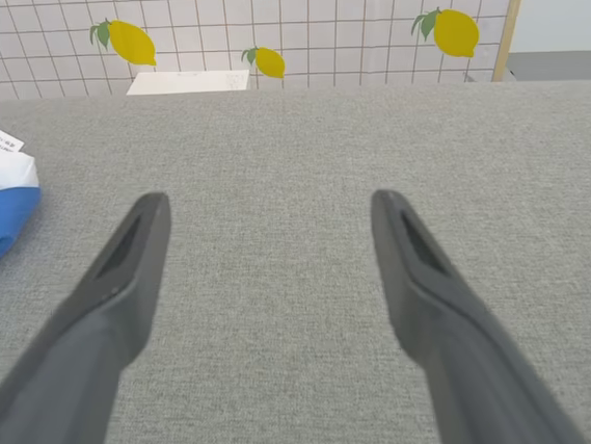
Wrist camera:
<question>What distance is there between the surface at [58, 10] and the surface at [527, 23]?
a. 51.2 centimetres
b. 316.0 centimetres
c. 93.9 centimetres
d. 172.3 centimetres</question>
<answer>c. 93.9 centimetres</answer>
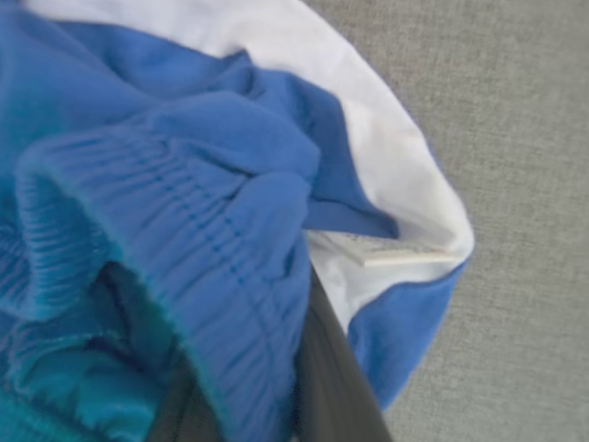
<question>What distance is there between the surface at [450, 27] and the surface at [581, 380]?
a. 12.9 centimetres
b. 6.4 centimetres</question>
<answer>a. 12.9 centimetres</answer>
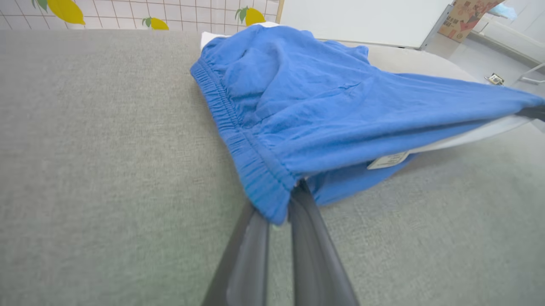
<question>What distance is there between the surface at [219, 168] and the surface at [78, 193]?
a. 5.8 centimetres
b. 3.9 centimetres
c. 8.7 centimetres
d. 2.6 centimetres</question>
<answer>c. 8.7 centimetres</answer>
